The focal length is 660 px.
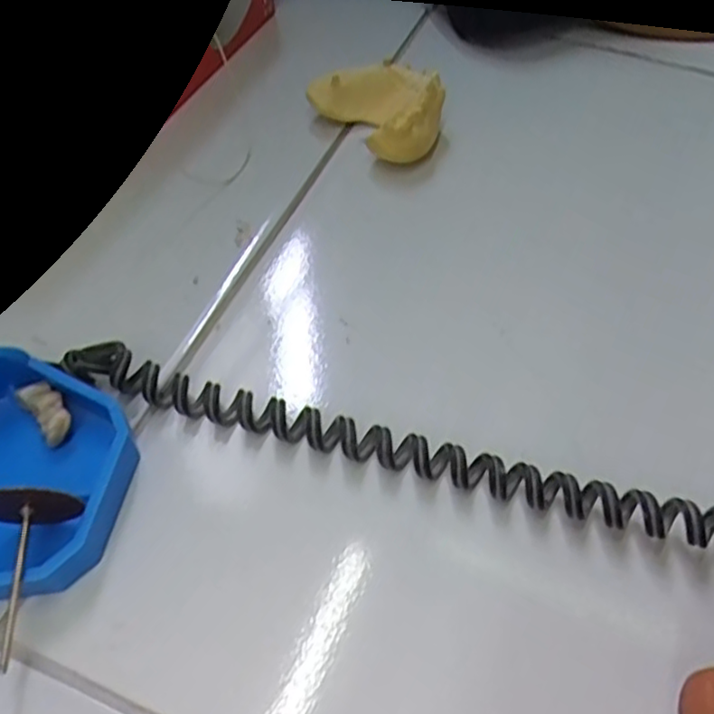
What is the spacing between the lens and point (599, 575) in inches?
8.23

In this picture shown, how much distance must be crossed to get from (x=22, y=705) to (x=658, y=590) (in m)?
0.191

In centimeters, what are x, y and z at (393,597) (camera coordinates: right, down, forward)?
(1.1, 7.4, 20.3)

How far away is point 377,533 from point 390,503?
11 millimetres

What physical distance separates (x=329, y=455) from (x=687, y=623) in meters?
0.123

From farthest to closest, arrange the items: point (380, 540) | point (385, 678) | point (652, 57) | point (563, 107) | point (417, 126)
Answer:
point (563, 107) > point (652, 57) > point (417, 126) > point (380, 540) > point (385, 678)

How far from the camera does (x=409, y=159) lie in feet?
1.015

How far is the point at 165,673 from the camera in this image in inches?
7.49

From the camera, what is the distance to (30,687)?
18.7cm

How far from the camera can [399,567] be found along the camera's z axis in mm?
210

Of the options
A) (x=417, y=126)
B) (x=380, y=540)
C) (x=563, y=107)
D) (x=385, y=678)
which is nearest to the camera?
(x=385, y=678)

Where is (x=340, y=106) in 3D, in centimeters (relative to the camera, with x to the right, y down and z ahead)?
(-0.8, -12.6, 33.2)

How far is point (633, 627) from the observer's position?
20.0cm

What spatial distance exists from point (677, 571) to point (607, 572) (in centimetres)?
2.2

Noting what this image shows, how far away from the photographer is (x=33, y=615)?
0.649ft

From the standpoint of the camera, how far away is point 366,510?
0.220 metres

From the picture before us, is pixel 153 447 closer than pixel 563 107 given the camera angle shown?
Yes

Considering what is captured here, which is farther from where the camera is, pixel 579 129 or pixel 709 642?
pixel 579 129

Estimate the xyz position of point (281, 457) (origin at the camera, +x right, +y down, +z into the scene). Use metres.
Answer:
(-0.026, 0.035, 0.227)

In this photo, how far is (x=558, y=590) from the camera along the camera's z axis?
20.7 centimetres

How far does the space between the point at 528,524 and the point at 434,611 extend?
0.141ft

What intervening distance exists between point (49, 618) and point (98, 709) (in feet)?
0.102

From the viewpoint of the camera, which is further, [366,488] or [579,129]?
[579,129]
